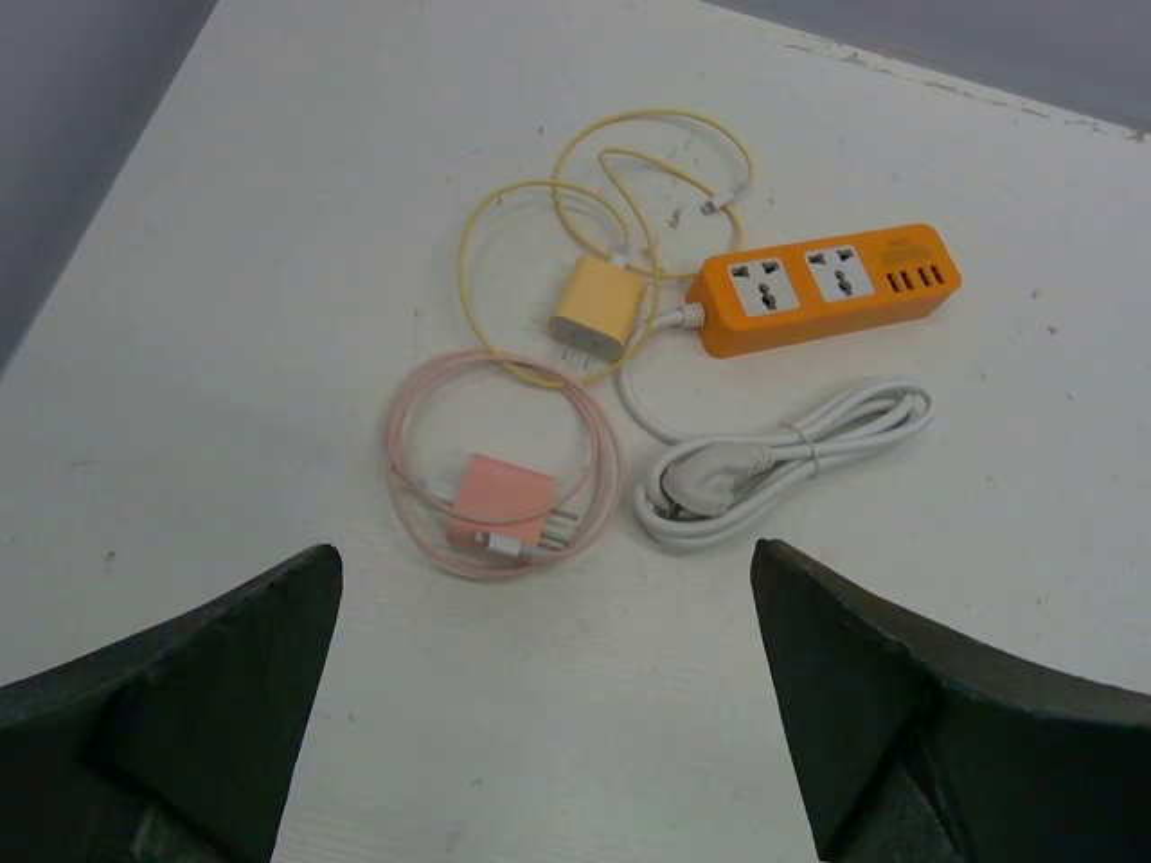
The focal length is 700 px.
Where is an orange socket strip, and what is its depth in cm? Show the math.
Pixel: (801, 292)
Edges: (815, 241), (833, 335)
Size in the image = √((833 − 815)² + (335 − 241)²) = 96 px
Real size ≈ 5.4 cm
Depth = focal length × real size ÷ size in the image = 700 × 5.4 ÷ 96 = 39.4 cm
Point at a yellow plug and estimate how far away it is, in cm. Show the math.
Pixel: (594, 319)
Edges: (580, 350), (616, 266)
Size in the image = √((616 − 580)² + (350 − 266)²) = 91 px
Real size ≈ 4.9 cm
Depth = focal length × real size ÷ size in the image = 700 × 4.9 ÷ 91 = 37.7 cm
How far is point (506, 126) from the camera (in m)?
0.43
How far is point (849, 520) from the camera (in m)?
0.38
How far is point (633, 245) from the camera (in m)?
0.42
